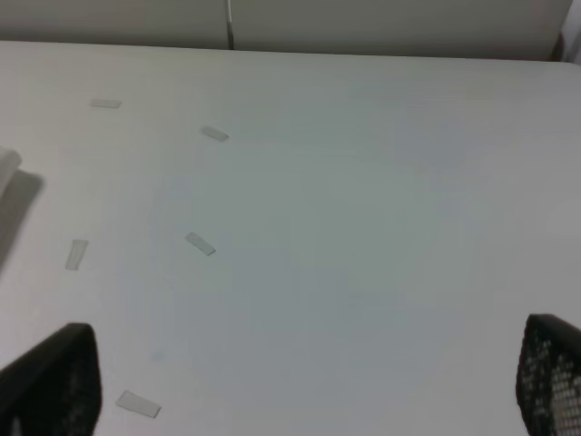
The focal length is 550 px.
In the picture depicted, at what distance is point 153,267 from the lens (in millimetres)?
402

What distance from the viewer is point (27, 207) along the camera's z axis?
1.473ft

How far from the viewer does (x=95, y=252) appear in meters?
0.411

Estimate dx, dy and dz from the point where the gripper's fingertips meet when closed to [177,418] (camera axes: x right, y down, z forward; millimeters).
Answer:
(-68, 82, 197)

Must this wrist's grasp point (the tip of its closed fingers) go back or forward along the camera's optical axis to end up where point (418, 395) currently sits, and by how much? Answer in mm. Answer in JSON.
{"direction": "forward", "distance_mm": 208}

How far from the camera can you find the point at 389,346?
13.91 inches

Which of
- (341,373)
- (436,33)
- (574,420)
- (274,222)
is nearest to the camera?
(574,420)

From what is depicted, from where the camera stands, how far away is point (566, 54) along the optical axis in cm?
67.4

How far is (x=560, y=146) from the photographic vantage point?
52.7cm

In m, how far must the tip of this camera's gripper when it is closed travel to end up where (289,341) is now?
0.240

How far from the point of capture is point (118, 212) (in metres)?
0.447

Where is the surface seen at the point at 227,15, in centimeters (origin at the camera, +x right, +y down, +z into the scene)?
(-7.4, -24.8, 66.6)

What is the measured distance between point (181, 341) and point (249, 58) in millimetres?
401

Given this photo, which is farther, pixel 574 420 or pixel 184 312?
pixel 184 312

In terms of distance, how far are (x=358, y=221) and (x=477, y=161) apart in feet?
0.473

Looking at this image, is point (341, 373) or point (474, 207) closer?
point (341, 373)

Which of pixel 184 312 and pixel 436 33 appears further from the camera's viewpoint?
pixel 436 33

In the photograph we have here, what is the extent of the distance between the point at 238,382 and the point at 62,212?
21.6 cm

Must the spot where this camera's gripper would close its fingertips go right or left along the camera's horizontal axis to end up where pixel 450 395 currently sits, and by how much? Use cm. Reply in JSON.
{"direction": "right", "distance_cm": 9.2}

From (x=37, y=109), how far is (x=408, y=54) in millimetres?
434

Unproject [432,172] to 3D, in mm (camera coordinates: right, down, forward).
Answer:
(130, -44, 495)

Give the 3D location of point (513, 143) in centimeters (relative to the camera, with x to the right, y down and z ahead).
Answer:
(21.6, -7.4, 53.0)

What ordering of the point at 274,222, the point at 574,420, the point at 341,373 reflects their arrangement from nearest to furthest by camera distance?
the point at 574,420
the point at 341,373
the point at 274,222

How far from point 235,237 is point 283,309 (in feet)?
0.263

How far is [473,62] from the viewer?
64.5cm

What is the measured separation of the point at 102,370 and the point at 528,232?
0.330 metres

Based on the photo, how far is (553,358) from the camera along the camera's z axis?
4.19 inches
